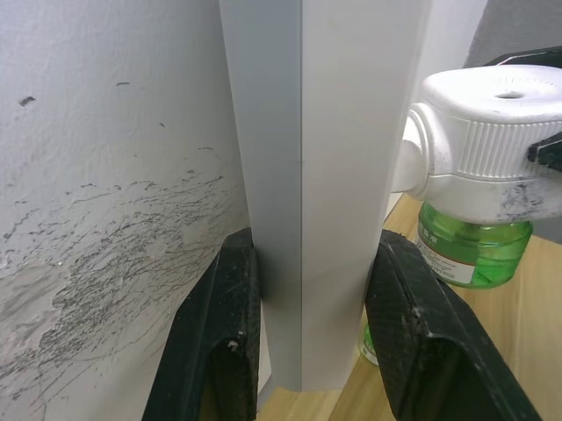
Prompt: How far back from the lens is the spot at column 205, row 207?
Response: 140 millimetres.

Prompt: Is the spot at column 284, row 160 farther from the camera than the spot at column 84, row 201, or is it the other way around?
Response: The spot at column 84, row 201.

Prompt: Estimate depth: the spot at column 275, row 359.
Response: 105 millimetres.

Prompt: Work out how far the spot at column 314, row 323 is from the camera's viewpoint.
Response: 90 millimetres.

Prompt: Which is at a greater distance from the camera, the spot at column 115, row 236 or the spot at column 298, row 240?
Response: The spot at column 115, row 236.

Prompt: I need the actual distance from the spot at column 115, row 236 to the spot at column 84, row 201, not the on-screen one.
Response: 18 millimetres.

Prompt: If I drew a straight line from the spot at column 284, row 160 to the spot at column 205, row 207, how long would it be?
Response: 81 millimetres.

